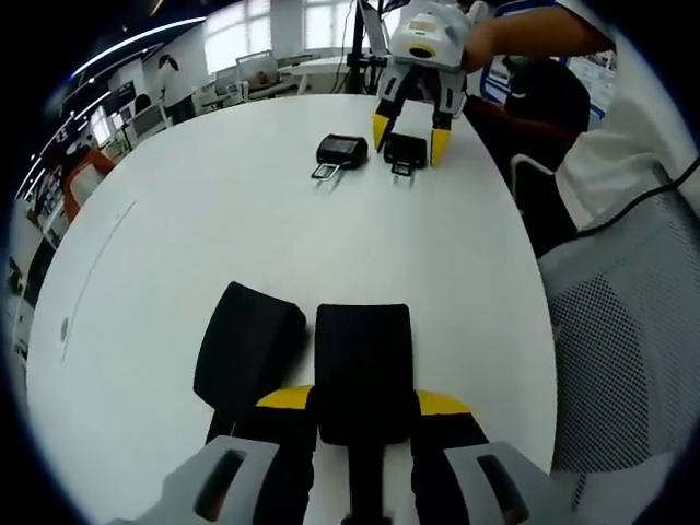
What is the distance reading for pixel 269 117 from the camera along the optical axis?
0.345 m

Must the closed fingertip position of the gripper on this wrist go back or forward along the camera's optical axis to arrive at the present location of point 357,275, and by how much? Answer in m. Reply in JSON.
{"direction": "forward", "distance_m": 0.052}

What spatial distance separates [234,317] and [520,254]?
0.804 ft

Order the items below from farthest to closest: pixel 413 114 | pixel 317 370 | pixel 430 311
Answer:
pixel 413 114 > pixel 430 311 > pixel 317 370

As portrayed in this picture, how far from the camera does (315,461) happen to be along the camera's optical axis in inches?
4.02

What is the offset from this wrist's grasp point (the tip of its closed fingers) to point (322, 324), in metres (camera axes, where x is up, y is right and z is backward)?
(0.036, -0.022, 0.005)

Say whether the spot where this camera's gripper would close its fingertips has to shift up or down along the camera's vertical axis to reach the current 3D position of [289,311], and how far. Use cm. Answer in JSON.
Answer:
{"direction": "up", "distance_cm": 4.0}

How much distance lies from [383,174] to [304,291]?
0.158 m

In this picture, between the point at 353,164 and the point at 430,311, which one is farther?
the point at 353,164

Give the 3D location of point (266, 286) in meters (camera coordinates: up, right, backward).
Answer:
(-0.005, -0.069, -0.159)

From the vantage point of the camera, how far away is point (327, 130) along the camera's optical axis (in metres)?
0.296

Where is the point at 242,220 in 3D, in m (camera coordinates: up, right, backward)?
(0.055, -0.111, -0.193)

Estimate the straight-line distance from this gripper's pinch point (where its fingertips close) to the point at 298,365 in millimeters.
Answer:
45

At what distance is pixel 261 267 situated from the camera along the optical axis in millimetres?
167

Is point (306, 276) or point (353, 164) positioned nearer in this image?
point (306, 276)

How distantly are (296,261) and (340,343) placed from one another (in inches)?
3.44

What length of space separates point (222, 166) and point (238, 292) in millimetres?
227

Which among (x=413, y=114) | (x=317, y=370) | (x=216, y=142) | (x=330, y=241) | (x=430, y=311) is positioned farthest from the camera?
(x=413, y=114)

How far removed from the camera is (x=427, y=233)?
0.630 feet

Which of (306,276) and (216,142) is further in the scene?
(216,142)

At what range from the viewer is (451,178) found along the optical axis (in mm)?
241

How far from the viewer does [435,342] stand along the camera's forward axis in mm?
143

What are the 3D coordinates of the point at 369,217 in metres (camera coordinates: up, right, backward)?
(0.054, 0.008, -0.198)

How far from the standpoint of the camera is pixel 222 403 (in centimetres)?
9.8

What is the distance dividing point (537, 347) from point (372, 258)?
6.08 inches

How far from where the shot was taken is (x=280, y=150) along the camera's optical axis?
26.3cm

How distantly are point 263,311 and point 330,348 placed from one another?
0.161 ft
